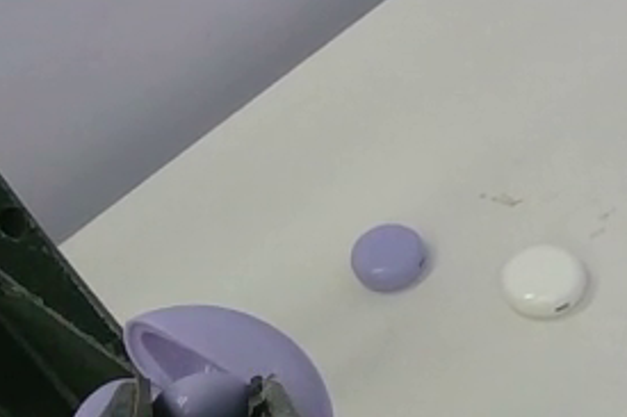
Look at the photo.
### Numbering them 1 and 2 from the right in this photo, which gets number 1, the lilac disc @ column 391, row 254 or the lilac earbud @ column 204, row 406?
the lilac disc

### If the screen darkens row by row starting at the bottom, which of the lilac disc or the lilac earbud @ column 204, row 406 goes dark first?
the lilac earbud

### Pulling the lilac earbud @ column 204, row 406 toward the side edge of the photo it's closest to: right or left?
left

### If the lilac disc and the lilac earbud @ column 204, row 406 were lined up directly in front of the lens without changing how far each is from it, which would be at least partly hidden, the lilac earbud @ column 204, row 406 or the lilac disc?
the lilac disc

### In a depth map where nearer surfaces are rendered brighter, which of the lilac earbud @ column 204, row 406 or the lilac disc would appear darker?
the lilac disc

